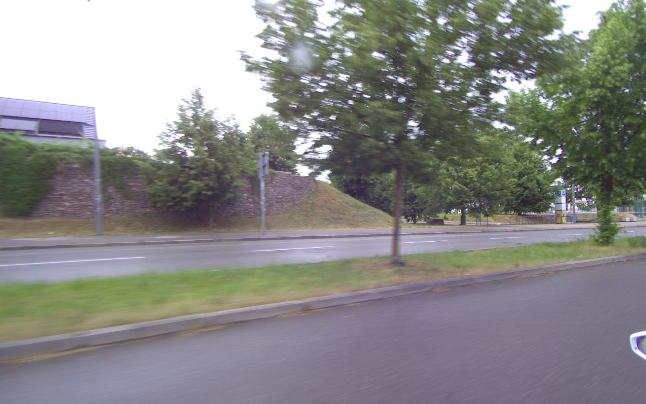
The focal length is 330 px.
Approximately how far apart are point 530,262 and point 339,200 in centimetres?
1648

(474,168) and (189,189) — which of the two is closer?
(189,189)

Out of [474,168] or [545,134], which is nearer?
[545,134]

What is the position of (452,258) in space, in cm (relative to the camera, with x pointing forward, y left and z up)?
(830, -318, -129)

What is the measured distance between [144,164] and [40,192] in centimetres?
458

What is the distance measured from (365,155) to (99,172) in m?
15.7

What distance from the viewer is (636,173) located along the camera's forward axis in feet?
41.3

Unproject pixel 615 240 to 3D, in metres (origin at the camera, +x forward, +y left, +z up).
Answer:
(12.68, -11.11, -1.34)

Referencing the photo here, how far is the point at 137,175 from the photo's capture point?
1737 centimetres

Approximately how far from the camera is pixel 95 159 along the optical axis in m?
14.3

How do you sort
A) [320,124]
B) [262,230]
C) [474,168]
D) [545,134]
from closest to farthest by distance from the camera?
[320,124]
[545,134]
[262,230]
[474,168]

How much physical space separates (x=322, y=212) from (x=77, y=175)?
13381 mm

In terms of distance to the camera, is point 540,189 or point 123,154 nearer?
point 123,154

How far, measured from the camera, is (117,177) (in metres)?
16.8

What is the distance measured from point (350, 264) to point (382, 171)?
223 cm

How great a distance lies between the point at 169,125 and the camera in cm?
1668

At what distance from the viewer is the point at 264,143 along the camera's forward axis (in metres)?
30.0

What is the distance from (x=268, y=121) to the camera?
7246 millimetres

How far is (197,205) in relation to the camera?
61.8 feet

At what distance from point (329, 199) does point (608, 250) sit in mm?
15849

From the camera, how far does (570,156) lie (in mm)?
12067

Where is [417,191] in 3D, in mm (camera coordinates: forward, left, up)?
(29405, -8190, 1145)

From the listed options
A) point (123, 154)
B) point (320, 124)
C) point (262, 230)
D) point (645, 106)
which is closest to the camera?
point (320, 124)
